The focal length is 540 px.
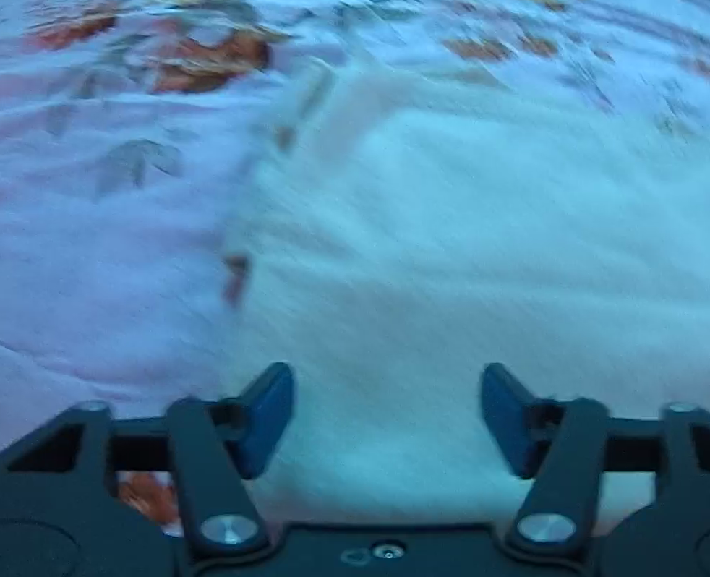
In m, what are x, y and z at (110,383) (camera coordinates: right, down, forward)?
(-0.098, 0.039, 0.199)

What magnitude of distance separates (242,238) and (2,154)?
0.19 metres

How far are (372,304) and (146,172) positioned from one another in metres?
0.15

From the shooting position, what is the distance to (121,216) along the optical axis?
26.0cm

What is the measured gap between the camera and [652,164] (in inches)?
12.20

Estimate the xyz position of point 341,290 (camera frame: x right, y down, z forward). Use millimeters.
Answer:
(-6, 1, 225)

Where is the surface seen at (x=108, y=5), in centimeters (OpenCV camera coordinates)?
(-24.1, -26.4, 42.4)

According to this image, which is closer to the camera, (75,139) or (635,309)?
(635,309)

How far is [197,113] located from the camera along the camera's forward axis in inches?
12.51

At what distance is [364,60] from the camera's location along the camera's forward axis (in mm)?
353

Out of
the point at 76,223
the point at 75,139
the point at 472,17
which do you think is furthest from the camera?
the point at 472,17

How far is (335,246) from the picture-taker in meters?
0.24

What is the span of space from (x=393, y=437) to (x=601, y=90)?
0.33 meters

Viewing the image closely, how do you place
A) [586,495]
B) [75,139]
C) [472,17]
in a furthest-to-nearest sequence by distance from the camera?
1. [472,17]
2. [75,139]
3. [586,495]

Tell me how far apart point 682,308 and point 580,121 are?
16.1 cm

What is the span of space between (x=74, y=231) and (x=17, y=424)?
4.29 inches

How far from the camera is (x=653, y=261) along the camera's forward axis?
25.1 centimetres

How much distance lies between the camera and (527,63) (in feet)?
1.25

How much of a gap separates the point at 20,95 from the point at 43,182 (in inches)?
4.62

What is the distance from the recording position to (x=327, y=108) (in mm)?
292

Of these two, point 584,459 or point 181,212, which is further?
point 181,212

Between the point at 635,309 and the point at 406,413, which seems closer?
the point at 406,413

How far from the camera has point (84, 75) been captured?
0.34 meters
